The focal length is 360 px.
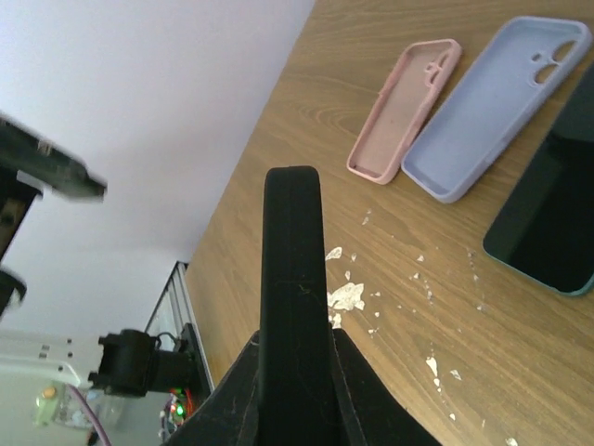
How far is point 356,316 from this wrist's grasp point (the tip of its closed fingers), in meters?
0.26

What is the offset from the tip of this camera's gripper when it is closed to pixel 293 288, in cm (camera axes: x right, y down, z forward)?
(-0.1, -2.2, -3.1)

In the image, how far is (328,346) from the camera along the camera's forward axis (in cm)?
6.0

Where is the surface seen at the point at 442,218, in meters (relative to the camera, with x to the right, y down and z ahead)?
(0.119, -0.005, 0.299)

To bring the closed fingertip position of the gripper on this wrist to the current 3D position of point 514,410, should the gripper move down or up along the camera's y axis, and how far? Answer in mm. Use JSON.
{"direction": "down", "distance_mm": 77}

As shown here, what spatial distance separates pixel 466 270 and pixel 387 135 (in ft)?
0.58

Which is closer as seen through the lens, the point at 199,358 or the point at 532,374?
the point at 532,374

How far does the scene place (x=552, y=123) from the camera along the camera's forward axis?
9.82 inches

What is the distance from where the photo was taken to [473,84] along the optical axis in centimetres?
31.0

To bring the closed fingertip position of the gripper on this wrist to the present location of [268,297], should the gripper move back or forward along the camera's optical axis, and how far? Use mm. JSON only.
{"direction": "back", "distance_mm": 31}

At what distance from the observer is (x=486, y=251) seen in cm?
25.1

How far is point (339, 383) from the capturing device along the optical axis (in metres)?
0.07

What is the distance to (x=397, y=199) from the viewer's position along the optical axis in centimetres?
34.6

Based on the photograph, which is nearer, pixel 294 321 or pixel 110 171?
pixel 294 321

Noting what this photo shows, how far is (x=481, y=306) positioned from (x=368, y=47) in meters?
0.37

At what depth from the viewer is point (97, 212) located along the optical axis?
2.399 feet

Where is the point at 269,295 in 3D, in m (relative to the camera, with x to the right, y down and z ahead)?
(-0.005, 0.013, 0.064)

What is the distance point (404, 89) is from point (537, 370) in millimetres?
290

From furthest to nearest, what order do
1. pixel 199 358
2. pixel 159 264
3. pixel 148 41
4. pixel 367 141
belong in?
pixel 159 264 → pixel 148 41 → pixel 199 358 → pixel 367 141

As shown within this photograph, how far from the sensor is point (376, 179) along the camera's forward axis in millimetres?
360

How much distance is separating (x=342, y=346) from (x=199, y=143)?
2.400 ft

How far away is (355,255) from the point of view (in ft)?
1.21

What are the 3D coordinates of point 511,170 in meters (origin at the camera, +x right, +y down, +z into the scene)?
(0.156, -0.039, 0.263)

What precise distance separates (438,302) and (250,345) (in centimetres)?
23.0

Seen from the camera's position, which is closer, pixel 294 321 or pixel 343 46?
pixel 294 321

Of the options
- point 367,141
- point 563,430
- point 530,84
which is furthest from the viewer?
point 367,141

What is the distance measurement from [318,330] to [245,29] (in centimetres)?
76.9
